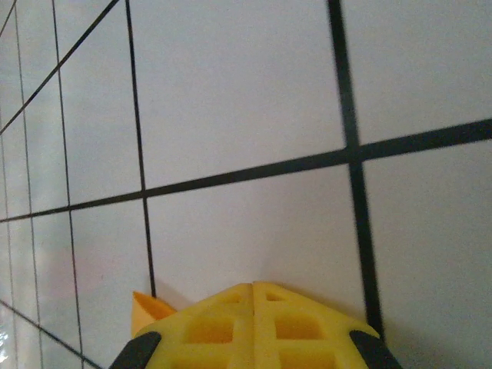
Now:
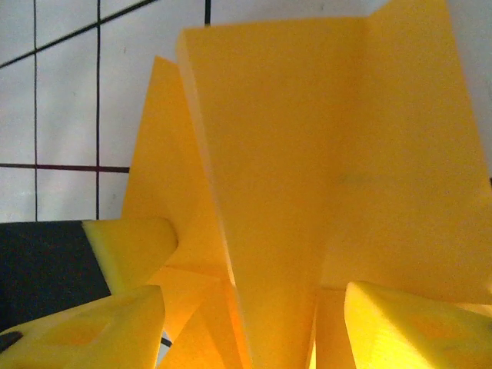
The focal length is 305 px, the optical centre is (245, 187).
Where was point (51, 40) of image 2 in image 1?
[13, 215]
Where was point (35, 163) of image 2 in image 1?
[13, 307]
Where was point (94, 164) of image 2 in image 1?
[37, 323]
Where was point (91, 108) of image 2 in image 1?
[33, 278]
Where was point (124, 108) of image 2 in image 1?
[46, 286]
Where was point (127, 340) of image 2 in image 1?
on the gripper
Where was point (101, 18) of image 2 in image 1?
[32, 212]
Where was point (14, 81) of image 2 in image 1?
[0, 237]
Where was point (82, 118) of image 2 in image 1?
[30, 283]
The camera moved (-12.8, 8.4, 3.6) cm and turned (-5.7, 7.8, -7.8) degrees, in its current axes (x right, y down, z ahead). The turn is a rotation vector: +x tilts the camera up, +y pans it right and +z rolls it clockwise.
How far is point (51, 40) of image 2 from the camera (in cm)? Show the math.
Match in image 1: (13, 215)
Lens distortion: small
Without the rotation = (13, 215) rotated by (5.7, -7.8, 7.8) degrees = (-61, 147)
Parallax in x = -61 - 51 = -112 px
Pixels from centre = -61 - 245 = -306 px
Depth = (focal length × move right - pixels from centre × move ahead) / parallax = (305 × (-12.8) - (-306) × 3.6) / (-112) = (-3904 - (-1101.6)) / (-112) = -2802.4 / (-112) = 25.0 cm
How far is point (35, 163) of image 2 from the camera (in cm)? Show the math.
Match in image 1: (13, 307)
Lens distortion: small
Without the rotation = (13, 307) rotated by (5.7, -7.8, 7.8) degrees = (-66, 248)
Parallax in x = -66 - 35 = -101 px
Pixels from centre = -66 - 245 = -311 px
Depth = (focal length × move right - pixels from centre × move ahead) / parallax = (305 × (-12.8) - (-311) × 3.6) / (-101) = (-3904 - (-1119.6)) / (-101) = -2784.4 / (-101) = 27.6 cm
